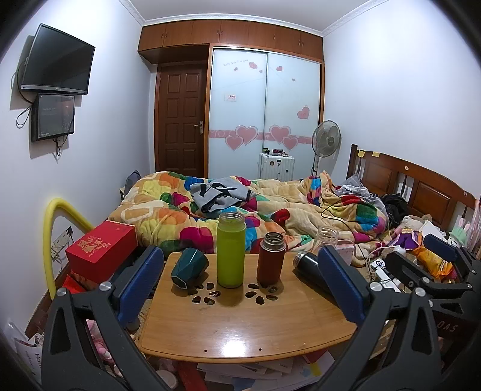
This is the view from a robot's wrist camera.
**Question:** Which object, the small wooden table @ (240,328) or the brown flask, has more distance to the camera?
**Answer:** the brown flask

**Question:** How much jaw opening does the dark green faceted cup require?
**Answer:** 6.6cm

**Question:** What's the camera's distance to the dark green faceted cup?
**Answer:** 38.9cm

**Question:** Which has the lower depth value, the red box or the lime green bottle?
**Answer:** the lime green bottle

